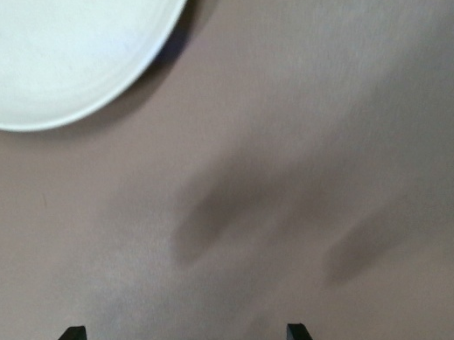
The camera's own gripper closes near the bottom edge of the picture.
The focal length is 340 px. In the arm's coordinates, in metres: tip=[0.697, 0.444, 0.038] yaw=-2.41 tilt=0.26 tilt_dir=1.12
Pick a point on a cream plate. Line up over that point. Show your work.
Cream plate: pixel (28, 63)
Spot straight below the gripper: (207, 294)
Gap right in the image ≈ -0.097 m
Gap up in the image ≈ 0.133 m
Image right, in the arm's axes = (cos(yaw), sin(yaw)) = (cos(-2.41), sin(-2.41)) = (-0.744, -0.668)
Image up, in the arm's axes = (-sin(yaw), cos(yaw)) = (0.668, -0.744)
Move = gap right * image right + gap up * image up = -0.097 * (-0.744, -0.668) + 0.133 * (0.668, -0.744) = (0.161, -0.034) m
Target = tip + move = (0.697, 0.444) + (0.161, -0.034) = (0.858, 0.410) m
Distance to move = sqrt(0.161^2 + (-0.034)^2) = 0.165 m
Lined up to begin with (within 0.02 m)? 0.165 >= 0.02, so no
